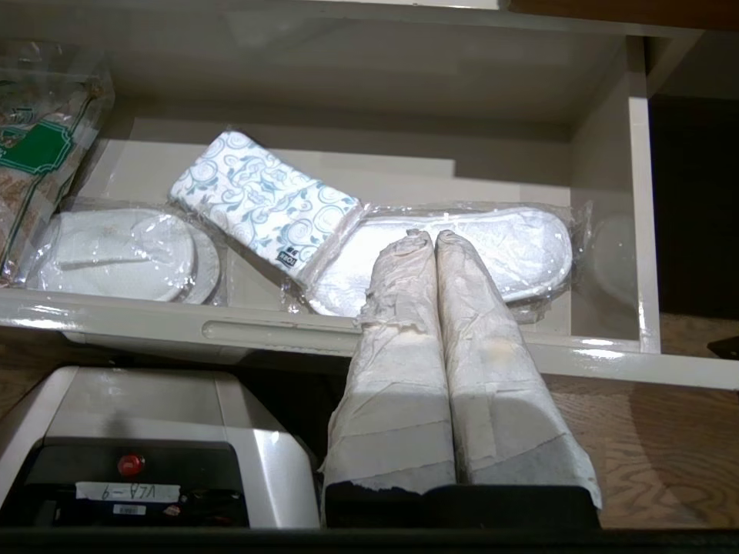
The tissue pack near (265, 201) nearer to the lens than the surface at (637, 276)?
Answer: nope
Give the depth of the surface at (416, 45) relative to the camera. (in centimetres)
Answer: 45.6 centimetres
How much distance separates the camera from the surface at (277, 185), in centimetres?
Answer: 50.9 centimetres
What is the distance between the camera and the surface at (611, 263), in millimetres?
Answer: 414 millimetres
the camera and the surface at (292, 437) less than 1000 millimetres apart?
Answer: yep
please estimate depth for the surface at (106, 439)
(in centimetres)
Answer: 63.0 centimetres
